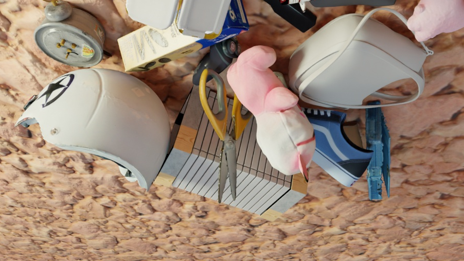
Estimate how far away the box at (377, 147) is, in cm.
91.3
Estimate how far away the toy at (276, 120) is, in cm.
72.9
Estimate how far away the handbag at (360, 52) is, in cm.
73.1
